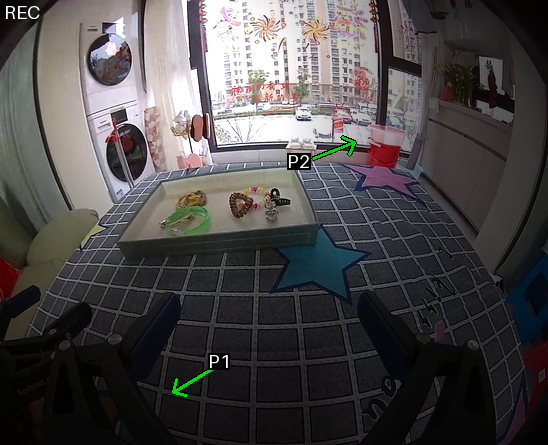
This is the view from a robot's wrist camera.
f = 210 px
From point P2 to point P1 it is 2278 mm.
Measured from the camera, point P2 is 1890 mm away.
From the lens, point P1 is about 133 mm away.
